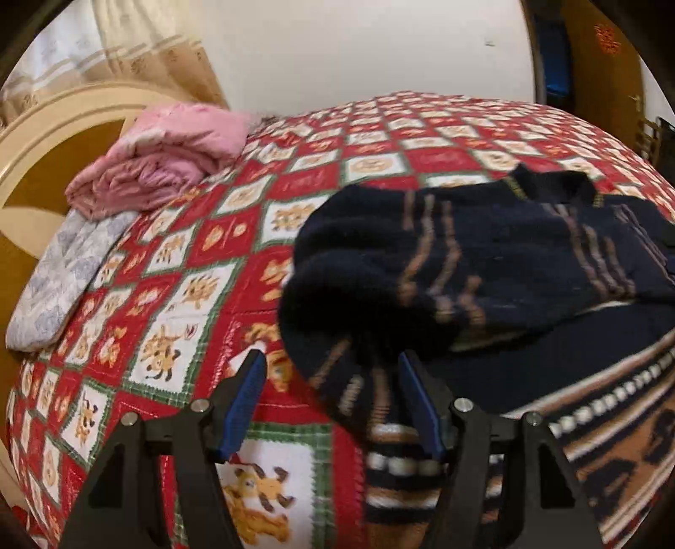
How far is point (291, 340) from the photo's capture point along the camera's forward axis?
0.417 ft

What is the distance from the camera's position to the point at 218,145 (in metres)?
0.480

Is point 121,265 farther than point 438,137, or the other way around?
point 438,137

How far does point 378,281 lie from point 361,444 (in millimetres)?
79

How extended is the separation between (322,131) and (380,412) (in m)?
0.649

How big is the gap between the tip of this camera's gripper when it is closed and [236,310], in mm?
100

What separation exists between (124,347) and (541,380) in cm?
32.9

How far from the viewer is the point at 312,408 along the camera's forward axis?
12.9 centimetres

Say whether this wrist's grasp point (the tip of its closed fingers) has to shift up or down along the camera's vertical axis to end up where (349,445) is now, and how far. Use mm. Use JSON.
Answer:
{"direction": "down", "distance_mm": 43}

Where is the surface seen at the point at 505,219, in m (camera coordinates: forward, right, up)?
(0.160, 0.135, 0.053)

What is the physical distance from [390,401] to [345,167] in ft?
1.035

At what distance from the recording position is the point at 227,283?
225 millimetres

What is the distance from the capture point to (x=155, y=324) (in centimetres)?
20.7

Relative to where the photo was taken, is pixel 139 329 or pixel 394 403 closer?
pixel 394 403

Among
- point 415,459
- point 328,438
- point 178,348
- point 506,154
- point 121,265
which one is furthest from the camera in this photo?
point 121,265

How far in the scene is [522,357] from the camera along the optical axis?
105 mm

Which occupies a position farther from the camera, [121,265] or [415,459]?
[121,265]

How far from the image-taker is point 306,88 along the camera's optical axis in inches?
52.14

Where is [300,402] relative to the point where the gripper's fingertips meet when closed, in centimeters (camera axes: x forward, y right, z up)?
(0.2, -1.6, -2.8)

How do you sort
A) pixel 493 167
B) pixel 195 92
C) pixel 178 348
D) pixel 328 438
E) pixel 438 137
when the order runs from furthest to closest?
pixel 195 92 → pixel 438 137 → pixel 493 167 → pixel 178 348 → pixel 328 438

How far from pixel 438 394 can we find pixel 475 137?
0.494 m

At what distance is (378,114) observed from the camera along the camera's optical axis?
624 mm

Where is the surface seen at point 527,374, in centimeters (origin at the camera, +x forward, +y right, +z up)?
(9.9, 10.1, -4.5)

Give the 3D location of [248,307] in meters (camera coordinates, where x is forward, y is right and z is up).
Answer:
(0.195, -0.063, -0.015)

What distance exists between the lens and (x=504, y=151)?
31.2 cm

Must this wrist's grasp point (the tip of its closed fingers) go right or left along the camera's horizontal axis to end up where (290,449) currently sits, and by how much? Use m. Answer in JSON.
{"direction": "left", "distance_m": 0.020}

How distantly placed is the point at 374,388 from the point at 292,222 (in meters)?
0.204
